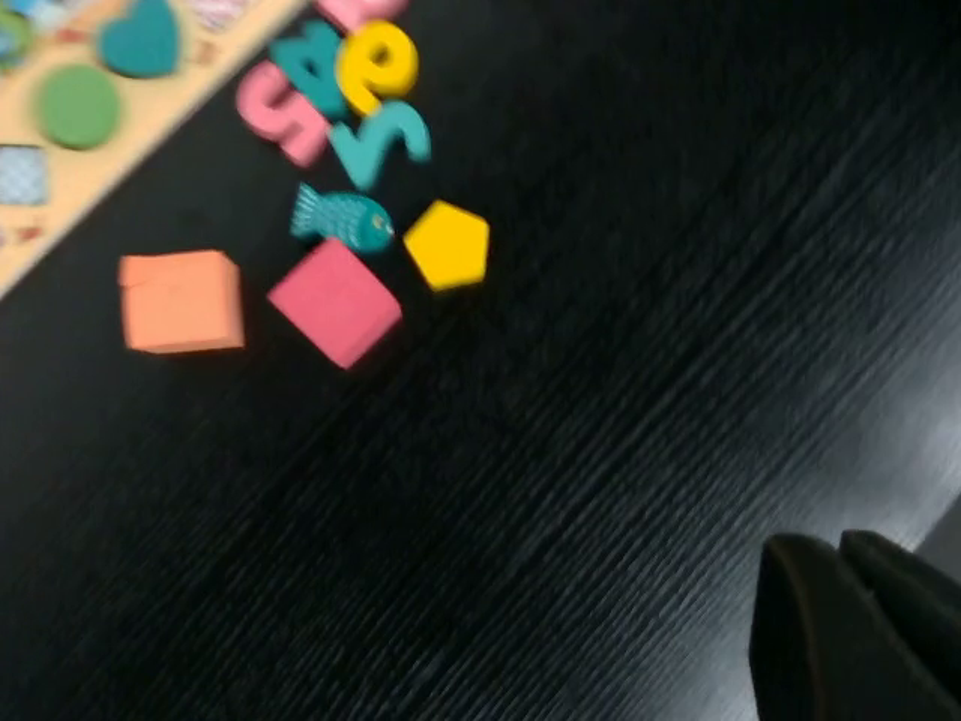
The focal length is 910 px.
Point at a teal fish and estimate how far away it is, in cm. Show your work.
Pixel: (352, 218)
Endpoints: (294, 207), (392, 232)
Size in pixels = sqrt((392 - 294)**2 + (232 - 207)**2) = 101 px
Actual size ~ 4.3 cm
Depth = focal length * actual size / size in pixels = 910 * 4.3 / 101 = 38.7 cm
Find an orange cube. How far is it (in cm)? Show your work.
Pixel: (182, 296)
Endpoints: (177, 255), (184, 350)
Size in pixels = sqrt((184 - 177)**2 + (350 - 255)**2) = 95 px
Actual size ~ 3.8 cm
Depth = focal length * actual size / size in pixels = 910 * 3.8 / 95 = 36.4 cm
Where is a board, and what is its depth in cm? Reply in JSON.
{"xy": [68, 26], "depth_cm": 39.9}
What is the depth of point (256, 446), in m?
0.383
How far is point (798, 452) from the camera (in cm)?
38.8
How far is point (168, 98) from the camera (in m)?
0.397
